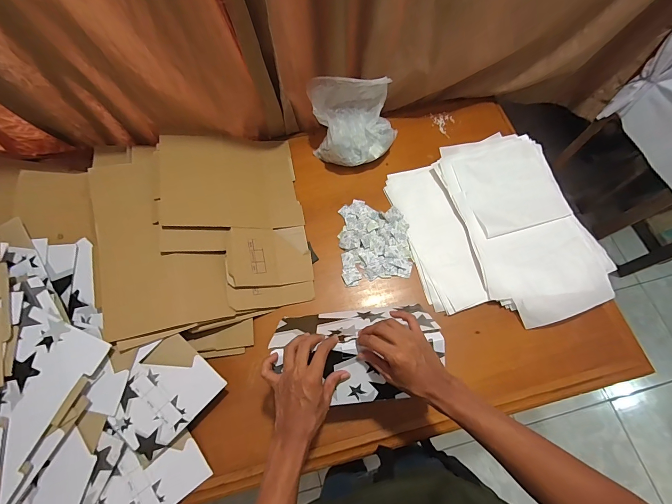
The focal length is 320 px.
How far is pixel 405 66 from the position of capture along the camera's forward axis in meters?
0.740

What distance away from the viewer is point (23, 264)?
634 millimetres

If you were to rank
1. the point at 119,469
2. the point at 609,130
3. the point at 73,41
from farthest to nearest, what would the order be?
the point at 609,130 > the point at 119,469 > the point at 73,41

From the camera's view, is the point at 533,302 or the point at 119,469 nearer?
the point at 119,469

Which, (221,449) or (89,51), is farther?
(221,449)

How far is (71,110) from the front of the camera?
69.4 centimetres

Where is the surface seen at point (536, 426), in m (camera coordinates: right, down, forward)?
(0.774, 0.673, 1.235)

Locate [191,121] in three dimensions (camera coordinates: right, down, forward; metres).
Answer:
(-0.338, -0.306, 0.750)

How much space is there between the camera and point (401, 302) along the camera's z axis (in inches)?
28.07

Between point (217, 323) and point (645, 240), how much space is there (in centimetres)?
173.0

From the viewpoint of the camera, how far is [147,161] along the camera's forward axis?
0.710 metres

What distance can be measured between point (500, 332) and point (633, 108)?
0.726 m

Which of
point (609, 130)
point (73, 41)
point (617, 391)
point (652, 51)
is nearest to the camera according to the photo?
point (73, 41)

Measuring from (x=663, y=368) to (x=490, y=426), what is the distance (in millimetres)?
1606

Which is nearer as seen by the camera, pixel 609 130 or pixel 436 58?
pixel 436 58

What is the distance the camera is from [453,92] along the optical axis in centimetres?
90.3

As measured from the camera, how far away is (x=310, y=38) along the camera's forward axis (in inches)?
26.37

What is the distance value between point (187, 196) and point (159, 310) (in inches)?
9.93

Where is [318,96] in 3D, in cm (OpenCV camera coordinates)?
(-3.9, -36.4, 74.7)

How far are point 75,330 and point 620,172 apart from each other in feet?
6.025

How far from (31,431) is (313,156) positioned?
0.782 metres

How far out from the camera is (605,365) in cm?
64.9

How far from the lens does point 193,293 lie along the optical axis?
0.650m
